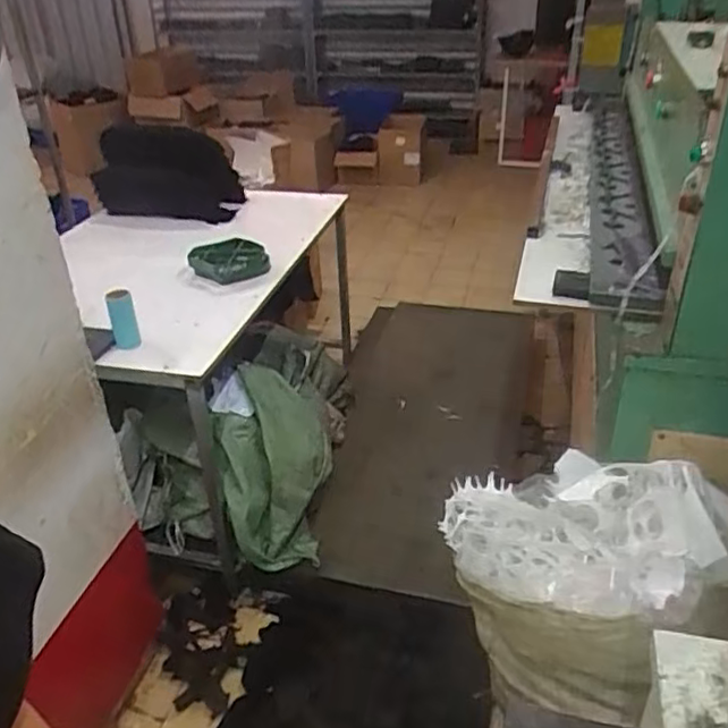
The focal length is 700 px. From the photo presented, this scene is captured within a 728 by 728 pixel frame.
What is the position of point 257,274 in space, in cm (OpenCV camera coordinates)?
(-31.4, -26.4, 206.2)

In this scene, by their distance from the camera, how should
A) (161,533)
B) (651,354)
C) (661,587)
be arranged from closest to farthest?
1. (661,587)
2. (651,354)
3. (161,533)

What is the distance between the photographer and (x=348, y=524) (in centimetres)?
206.0

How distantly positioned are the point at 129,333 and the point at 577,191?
3.866ft

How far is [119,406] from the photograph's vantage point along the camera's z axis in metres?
2.027

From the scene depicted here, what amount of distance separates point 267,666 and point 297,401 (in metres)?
0.712

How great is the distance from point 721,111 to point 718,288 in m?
0.284

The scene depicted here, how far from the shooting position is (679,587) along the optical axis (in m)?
0.901

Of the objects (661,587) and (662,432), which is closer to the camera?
(661,587)

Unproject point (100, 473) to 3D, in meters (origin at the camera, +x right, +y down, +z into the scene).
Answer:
(-0.564, 0.234, 1.489)

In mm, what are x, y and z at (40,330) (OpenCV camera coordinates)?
(-591, -61, 1270)

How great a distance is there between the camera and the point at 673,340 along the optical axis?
1117 millimetres

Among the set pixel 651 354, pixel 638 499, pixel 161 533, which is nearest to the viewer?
pixel 638 499

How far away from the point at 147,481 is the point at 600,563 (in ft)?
5.063

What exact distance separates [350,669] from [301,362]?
885 millimetres

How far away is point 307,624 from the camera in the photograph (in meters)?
1.891

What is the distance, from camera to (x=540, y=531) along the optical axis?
1.132 m

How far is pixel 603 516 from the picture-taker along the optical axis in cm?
108.8

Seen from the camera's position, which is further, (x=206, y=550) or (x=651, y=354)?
(x=206, y=550)

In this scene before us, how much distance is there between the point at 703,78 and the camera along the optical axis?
128.2cm

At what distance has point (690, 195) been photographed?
1025 mm

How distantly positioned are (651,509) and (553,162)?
109.7 cm
